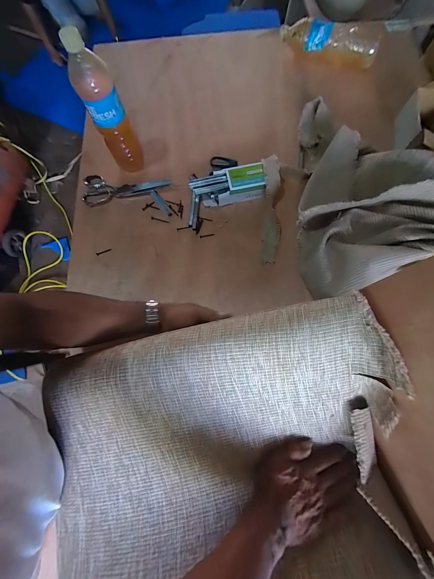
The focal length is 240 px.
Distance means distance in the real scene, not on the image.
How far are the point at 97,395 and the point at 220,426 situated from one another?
0.614ft

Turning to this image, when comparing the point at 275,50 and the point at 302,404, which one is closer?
the point at 302,404

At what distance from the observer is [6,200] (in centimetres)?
134.2

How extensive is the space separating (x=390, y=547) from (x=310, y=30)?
3.563ft

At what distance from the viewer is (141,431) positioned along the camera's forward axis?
1.186 ft

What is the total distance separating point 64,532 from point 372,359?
525 mm

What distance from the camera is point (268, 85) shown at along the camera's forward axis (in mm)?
763

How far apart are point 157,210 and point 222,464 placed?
0.55 meters

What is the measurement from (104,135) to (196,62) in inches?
17.00

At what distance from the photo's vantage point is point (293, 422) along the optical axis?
15.15 inches

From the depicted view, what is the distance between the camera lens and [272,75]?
737 millimetres

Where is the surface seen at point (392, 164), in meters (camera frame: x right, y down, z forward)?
(0.376, -0.268, 0.523)

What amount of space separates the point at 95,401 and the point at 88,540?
0.20 meters

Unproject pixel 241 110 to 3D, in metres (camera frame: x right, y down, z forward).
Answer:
(0.080, -0.592, 0.809)

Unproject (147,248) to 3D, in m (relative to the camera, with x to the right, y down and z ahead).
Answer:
(-0.172, -0.100, 0.601)

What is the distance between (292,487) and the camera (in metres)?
0.35

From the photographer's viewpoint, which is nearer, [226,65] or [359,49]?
[359,49]

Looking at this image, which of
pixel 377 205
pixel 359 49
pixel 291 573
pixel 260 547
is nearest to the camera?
pixel 260 547

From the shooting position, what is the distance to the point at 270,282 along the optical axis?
60.0 centimetres

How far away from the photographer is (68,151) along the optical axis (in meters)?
1.51

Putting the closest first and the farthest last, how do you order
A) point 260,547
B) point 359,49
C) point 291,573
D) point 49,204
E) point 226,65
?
1. point 260,547
2. point 291,573
3. point 359,49
4. point 226,65
5. point 49,204

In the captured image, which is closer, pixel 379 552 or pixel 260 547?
pixel 260 547

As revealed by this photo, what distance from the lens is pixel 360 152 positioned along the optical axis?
1.884 feet
